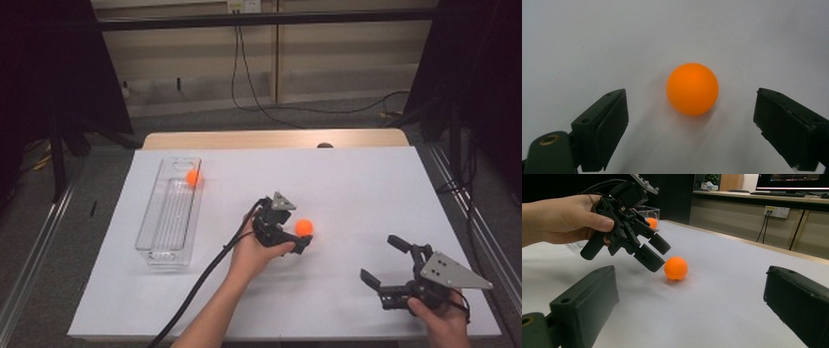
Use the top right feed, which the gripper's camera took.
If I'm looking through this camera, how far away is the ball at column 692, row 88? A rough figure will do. 11 cm
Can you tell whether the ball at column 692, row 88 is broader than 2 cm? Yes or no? yes
